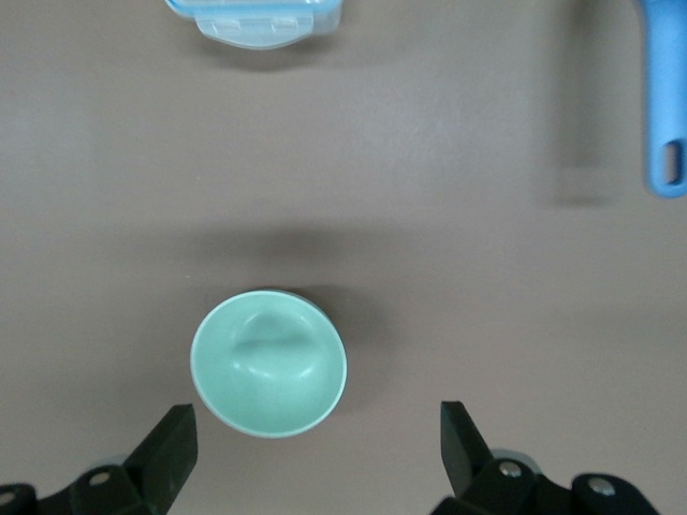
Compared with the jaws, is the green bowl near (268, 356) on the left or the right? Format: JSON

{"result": "left"}

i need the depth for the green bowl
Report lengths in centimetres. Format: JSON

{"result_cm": 39.5}

